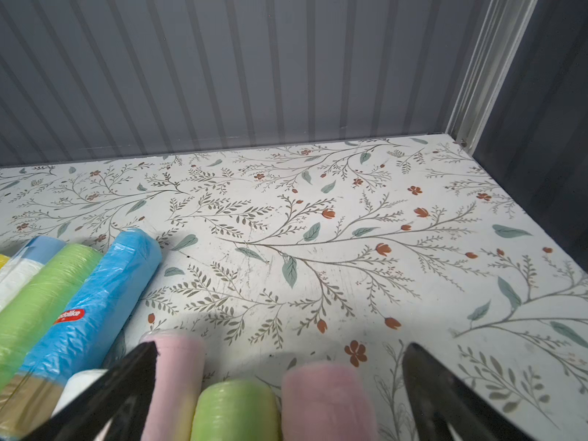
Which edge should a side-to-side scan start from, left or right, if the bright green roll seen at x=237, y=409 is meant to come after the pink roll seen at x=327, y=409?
right
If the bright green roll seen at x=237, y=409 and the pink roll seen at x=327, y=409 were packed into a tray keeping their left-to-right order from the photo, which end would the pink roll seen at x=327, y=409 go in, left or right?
right
